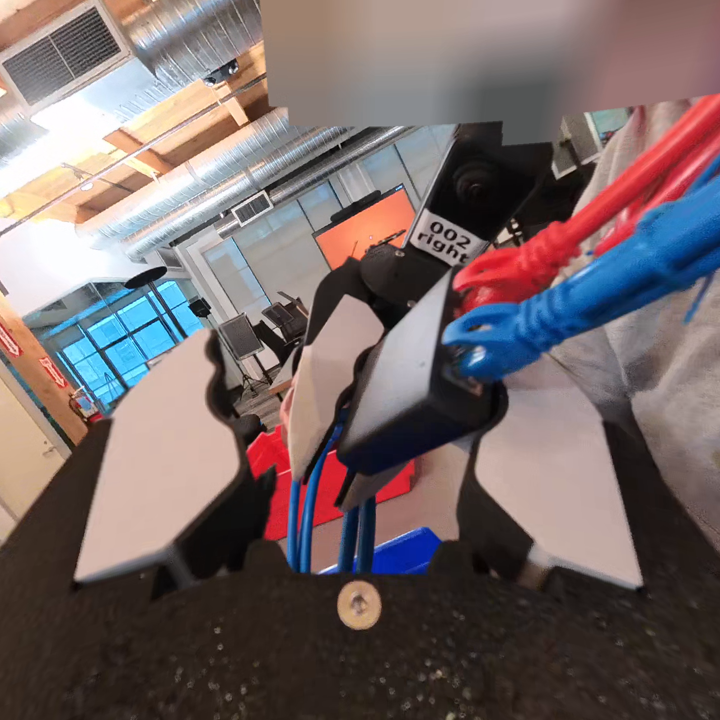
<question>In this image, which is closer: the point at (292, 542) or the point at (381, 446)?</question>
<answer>the point at (381, 446)</answer>
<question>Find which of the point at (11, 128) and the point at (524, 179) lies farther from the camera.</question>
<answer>the point at (11, 128)</answer>
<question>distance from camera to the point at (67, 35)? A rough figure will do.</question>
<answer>1.89 m</answer>
